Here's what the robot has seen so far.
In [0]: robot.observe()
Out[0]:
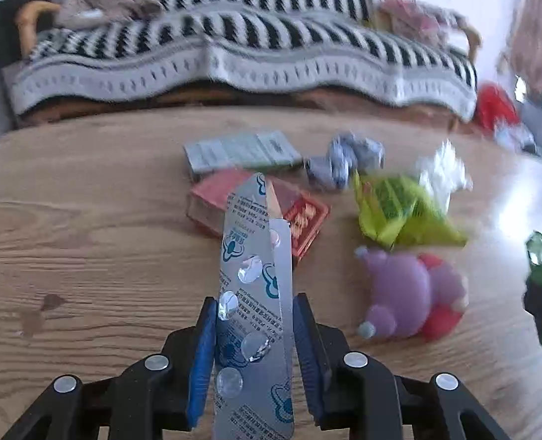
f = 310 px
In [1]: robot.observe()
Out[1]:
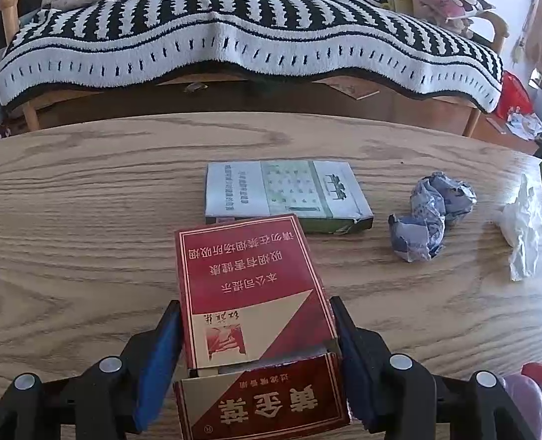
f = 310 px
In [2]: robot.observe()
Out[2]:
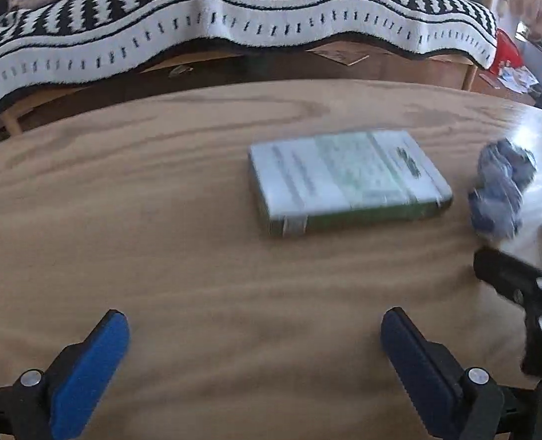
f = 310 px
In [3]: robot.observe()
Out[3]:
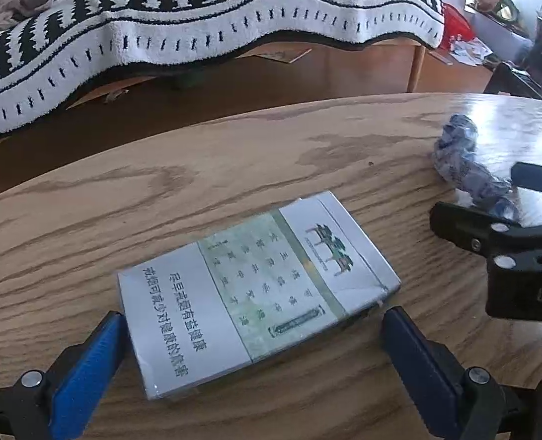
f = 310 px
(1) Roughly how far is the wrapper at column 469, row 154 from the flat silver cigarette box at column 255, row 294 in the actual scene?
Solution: 0.142 m
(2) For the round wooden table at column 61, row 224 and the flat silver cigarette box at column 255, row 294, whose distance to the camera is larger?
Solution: the round wooden table
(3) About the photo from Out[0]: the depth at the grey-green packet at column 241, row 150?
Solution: 0.285 m
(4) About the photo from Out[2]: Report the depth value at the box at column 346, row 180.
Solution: 0.145 m
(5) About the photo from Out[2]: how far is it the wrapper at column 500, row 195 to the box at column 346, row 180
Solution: 0.091 m
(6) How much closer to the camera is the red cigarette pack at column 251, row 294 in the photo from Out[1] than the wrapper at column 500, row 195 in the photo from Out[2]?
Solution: 0.021 m
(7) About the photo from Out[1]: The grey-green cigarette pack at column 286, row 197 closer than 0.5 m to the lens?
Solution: yes
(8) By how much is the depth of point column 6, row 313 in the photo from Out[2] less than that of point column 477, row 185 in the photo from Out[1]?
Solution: 0.150 m
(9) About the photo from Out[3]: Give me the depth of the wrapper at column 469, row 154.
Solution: 0.147 m
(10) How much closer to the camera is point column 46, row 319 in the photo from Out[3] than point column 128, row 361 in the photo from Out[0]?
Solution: 0.038 m
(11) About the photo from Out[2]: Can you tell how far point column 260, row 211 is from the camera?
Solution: 0.146 m
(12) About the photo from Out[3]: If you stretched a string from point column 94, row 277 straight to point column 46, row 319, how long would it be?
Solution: 0.033 m
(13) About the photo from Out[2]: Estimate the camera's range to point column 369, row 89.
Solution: 0.232 m
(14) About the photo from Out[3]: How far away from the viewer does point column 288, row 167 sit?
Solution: 0.169 m
